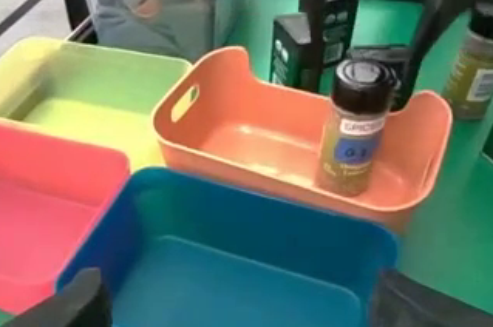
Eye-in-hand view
How wide do my fingers need to spread to hold the cap at (x=363, y=85)? Round it.
Answer: ~4 centimeters.
Checking: how far is the orange bin at (x=240, y=125) from my camera right now? Round it.
Answer: ~49 centimeters.
how far away is the cap at (x=363, y=85) from the camera in this shot
Round it.
Answer: ~35 centimeters.
